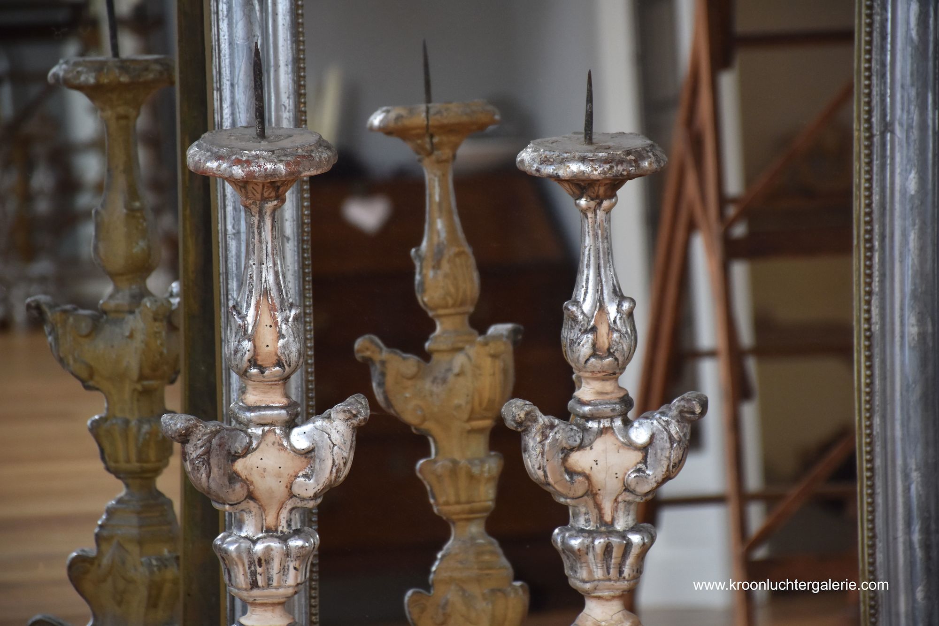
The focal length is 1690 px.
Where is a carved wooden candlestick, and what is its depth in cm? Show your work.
Location: (265, 405)
Edge pixels: (261, 108), (268, 623)
Size in pixels = sqrt((268 - 261)^2 + (623 - 108)^2) = 515 px
Physical size: about 35.0 cm
Depth = focal length * physical size / size in pixels = 1690 * 35.0 / 515 = 114.9 cm
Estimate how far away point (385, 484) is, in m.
1.644
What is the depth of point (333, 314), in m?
1.611
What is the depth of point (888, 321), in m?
1.415
